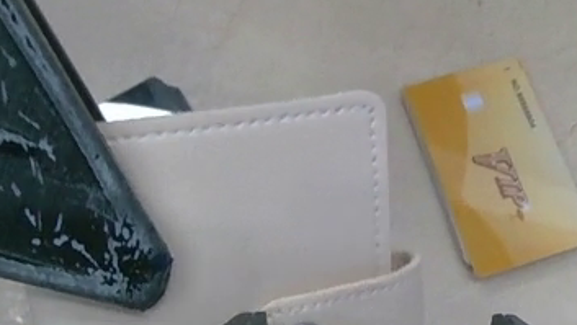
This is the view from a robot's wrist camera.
Suppose the robot wants the orange-yellow card near [499, 169] to leave its view as fast as possible. Should it rotate the camera right or left?
=> left
Suppose the picture is shown in a mirror. Does the orange-yellow card near [499, 169] then appear on the left?
=> yes
